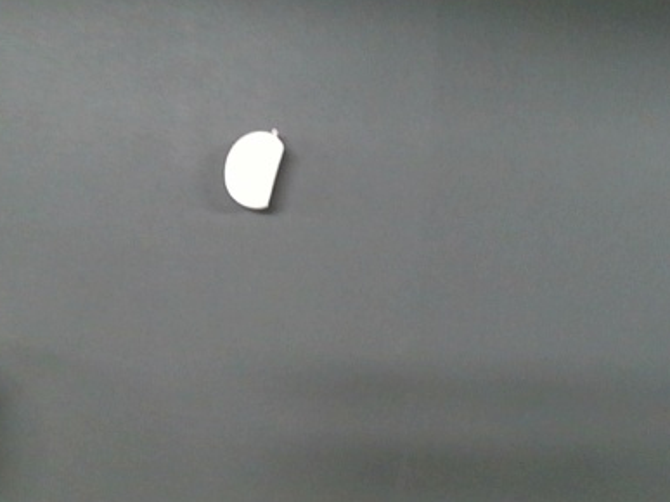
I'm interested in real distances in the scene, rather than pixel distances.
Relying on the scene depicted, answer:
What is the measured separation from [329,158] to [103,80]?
0.204 m

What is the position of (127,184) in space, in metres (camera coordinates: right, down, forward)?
(-0.181, -0.058, 0.581)

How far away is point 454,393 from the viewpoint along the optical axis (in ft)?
2.016

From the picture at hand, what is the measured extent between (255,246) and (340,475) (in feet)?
0.747

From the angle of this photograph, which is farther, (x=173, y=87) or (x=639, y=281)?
(x=639, y=281)

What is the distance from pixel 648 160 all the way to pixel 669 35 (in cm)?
10.2

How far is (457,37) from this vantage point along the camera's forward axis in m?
0.587

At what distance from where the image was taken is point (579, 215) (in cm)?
60.6

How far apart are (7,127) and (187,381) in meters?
0.272

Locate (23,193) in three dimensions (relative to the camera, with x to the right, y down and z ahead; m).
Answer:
(-0.274, -0.051, 0.576)

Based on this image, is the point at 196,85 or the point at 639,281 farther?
the point at 639,281

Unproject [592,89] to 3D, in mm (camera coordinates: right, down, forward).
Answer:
(216, -135, 597)

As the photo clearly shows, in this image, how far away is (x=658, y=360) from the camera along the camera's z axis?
622mm

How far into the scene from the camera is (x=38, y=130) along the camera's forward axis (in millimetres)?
572

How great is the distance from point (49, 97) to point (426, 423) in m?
0.441

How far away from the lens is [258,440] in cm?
60.8

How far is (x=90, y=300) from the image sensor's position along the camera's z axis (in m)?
0.587

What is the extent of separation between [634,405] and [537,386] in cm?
9.2

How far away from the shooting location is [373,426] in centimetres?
61.3

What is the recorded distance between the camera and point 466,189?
1.963ft
